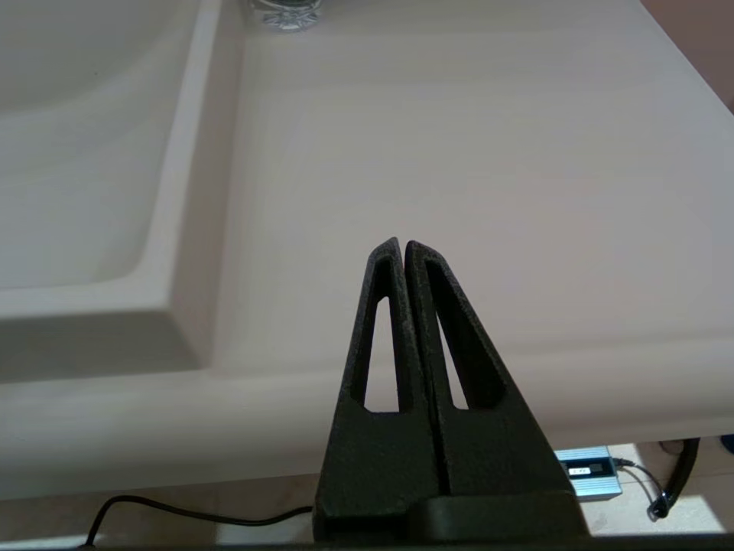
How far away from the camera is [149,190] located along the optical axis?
1.119 feet

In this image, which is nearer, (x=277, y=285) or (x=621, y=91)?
(x=277, y=285)

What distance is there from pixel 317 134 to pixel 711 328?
0.269 m

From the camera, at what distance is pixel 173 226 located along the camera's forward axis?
0.227m

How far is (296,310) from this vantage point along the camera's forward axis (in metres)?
0.264

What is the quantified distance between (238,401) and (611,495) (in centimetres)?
101.8

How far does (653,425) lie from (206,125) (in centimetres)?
29.0

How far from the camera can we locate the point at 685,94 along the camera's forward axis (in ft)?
1.219

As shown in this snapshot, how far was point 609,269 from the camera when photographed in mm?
279

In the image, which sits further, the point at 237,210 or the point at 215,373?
the point at 237,210

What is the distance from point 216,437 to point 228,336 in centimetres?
5.0

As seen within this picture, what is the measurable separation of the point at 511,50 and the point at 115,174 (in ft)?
1.075

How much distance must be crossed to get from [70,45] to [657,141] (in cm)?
47.3

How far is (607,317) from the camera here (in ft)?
0.854

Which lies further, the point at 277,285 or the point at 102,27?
the point at 102,27

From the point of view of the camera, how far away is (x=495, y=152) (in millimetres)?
336

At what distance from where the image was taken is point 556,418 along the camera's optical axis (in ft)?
0.776

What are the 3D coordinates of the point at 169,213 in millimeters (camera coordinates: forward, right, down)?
(232, -93, -29)

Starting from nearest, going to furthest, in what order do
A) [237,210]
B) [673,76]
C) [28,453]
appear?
[28,453]
[237,210]
[673,76]

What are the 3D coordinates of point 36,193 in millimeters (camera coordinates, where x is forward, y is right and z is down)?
(369, -249, -61)

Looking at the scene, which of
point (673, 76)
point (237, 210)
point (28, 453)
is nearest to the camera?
point (28, 453)

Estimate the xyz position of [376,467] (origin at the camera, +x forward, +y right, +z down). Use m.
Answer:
(0.070, 0.001, 0.028)

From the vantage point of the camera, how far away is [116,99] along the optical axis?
415mm
